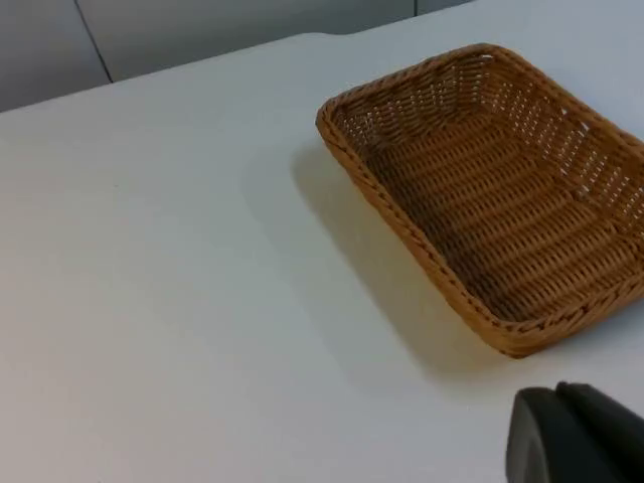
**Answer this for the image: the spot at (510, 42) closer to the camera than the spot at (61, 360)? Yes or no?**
No

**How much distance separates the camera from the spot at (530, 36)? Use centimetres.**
70.4cm

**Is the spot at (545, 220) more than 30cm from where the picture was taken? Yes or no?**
Yes

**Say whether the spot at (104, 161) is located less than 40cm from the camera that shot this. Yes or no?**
No

